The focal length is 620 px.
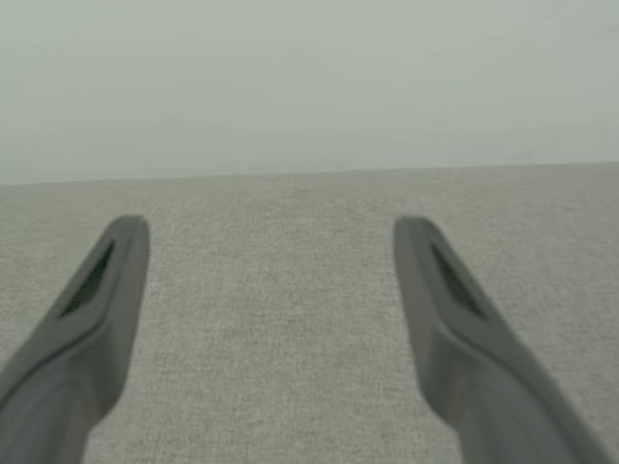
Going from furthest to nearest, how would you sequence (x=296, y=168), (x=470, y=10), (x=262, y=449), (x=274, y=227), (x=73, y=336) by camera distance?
(x=296, y=168)
(x=470, y=10)
(x=274, y=227)
(x=262, y=449)
(x=73, y=336)

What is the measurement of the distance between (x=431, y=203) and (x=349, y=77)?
0.255 metres

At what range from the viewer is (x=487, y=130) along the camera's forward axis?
0.674m

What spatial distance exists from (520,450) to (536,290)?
29.2 centimetres

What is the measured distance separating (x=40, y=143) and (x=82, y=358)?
707 mm

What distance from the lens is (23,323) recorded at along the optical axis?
13.41 inches

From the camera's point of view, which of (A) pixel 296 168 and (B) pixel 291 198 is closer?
(B) pixel 291 198

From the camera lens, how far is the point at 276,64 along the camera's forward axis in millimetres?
649

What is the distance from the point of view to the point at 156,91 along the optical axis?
671 mm

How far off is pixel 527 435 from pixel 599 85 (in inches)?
25.76

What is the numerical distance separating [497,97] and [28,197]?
18.59 inches

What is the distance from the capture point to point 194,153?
27.68 inches

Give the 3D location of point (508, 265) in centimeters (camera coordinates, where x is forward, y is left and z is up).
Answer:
(37.0, -11.4, -1.9)

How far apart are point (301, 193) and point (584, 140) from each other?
1.185 feet

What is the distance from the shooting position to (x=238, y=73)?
2.150ft

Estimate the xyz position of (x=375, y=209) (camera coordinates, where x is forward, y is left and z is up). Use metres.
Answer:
(0.442, -0.045, 0.016)

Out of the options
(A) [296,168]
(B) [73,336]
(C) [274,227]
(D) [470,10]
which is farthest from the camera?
(A) [296,168]

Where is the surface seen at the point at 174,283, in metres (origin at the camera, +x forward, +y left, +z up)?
(0.366, 0.081, -0.030)

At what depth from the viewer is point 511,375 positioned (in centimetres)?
8.0

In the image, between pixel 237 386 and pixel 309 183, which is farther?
pixel 309 183

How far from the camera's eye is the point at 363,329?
0.322 meters

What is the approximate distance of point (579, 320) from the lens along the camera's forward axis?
32.5 centimetres

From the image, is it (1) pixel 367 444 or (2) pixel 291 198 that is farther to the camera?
(2) pixel 291 198
